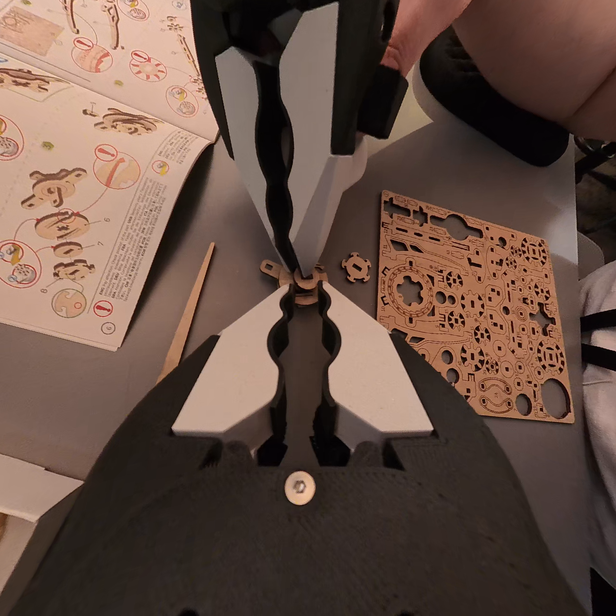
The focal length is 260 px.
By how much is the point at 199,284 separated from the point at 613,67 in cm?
37.0

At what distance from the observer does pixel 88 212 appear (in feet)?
0.448

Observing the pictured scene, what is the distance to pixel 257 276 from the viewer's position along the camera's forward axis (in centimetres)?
16.7

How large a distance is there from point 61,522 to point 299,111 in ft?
0.654

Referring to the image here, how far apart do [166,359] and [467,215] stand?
262 mm

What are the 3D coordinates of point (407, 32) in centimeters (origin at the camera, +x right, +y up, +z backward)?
(4.0, 11.1, -10.5)

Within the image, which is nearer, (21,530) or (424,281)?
(21,530)

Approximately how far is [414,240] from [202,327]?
16.9 cm

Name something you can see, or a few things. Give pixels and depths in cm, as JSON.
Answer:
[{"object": "grey bench", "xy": [233, 216], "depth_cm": 17.2}, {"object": "parts sheet", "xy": [483, 316], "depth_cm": 20.6}, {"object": "wooden assembly", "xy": [301, 283], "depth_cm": 15.2}]

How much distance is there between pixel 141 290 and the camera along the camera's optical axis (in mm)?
141

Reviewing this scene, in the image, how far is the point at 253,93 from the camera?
11.0cm

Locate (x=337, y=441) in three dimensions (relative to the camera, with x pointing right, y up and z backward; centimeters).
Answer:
(1.7, -8.0, -15.6)

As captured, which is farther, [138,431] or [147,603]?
[138,431]

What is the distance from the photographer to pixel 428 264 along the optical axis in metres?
0.204

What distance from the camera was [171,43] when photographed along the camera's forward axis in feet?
0.615

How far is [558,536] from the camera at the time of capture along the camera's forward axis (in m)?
0.181

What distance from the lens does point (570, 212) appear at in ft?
0.893

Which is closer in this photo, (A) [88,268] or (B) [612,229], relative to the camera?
(A) [88,268]
